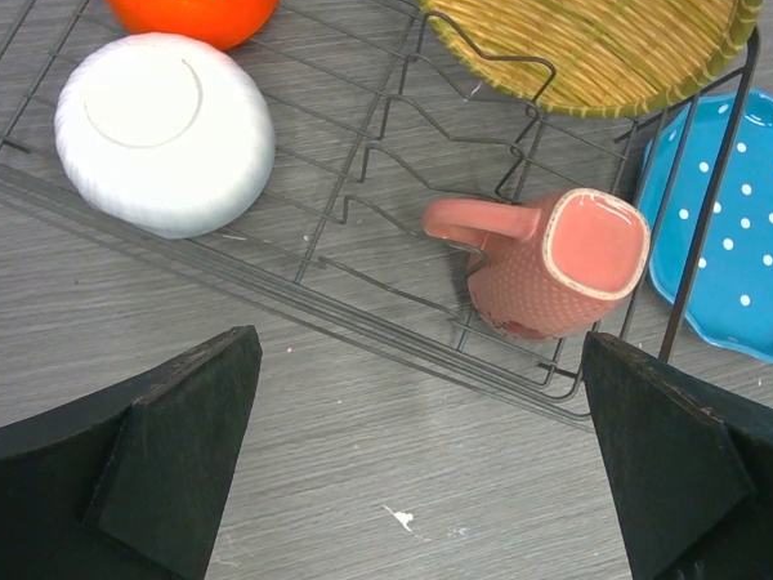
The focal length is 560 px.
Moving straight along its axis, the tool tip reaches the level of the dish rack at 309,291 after 14 centimetres.
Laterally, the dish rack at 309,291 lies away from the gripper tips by 7 centimetres to the left.
